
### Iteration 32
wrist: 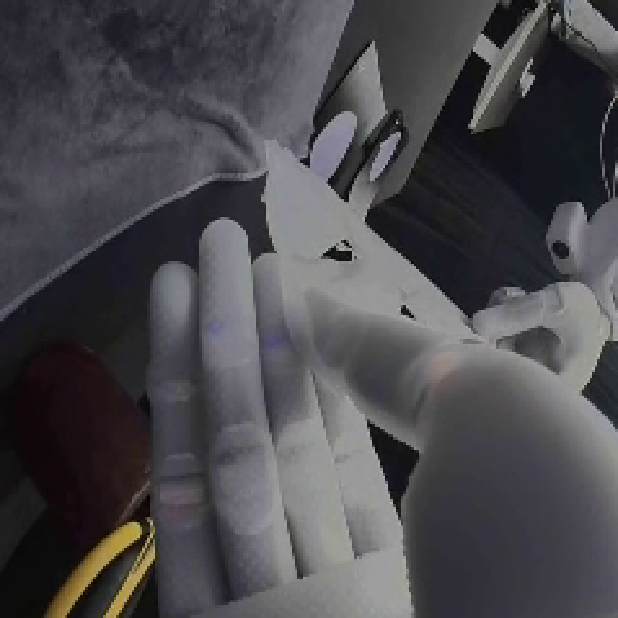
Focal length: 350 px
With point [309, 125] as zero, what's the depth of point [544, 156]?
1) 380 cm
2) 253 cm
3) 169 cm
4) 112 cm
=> 3
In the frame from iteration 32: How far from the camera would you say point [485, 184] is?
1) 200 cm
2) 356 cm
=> 1

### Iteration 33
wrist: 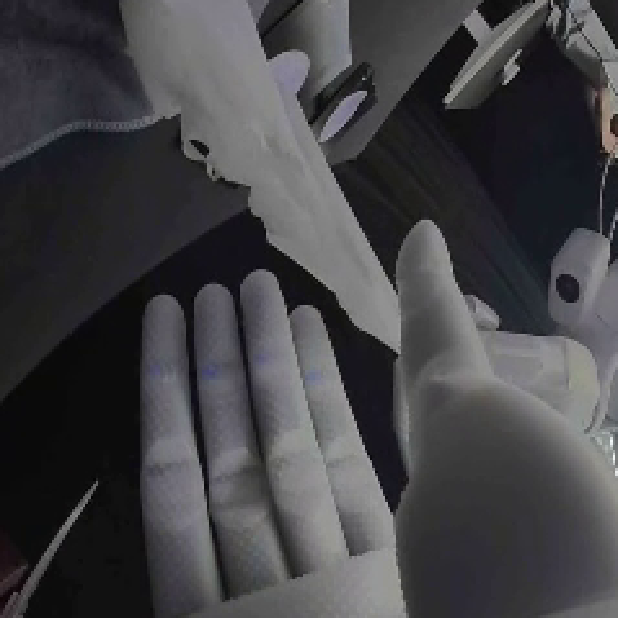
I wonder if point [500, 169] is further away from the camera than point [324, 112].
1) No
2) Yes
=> 2
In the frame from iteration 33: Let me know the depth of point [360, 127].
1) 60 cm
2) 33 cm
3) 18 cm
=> 1
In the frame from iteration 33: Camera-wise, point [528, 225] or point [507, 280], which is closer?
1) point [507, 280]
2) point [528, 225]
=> 1
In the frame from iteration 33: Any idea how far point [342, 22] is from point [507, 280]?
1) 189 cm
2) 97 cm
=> 1
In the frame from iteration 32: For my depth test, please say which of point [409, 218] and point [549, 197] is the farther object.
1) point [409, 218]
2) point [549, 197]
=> 2
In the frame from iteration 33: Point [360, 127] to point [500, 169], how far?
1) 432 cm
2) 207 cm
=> 2
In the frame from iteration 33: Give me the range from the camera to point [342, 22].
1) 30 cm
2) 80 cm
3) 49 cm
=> 1
